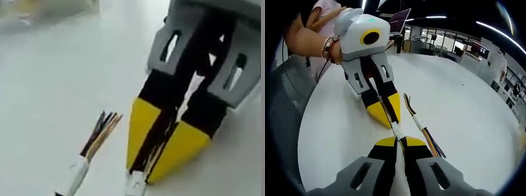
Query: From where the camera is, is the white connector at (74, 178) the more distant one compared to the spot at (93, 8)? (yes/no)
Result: no
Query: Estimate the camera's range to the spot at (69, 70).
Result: 284 millimetres
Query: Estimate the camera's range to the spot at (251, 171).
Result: 140 millimetres
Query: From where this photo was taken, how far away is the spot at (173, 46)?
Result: 152 millimetres
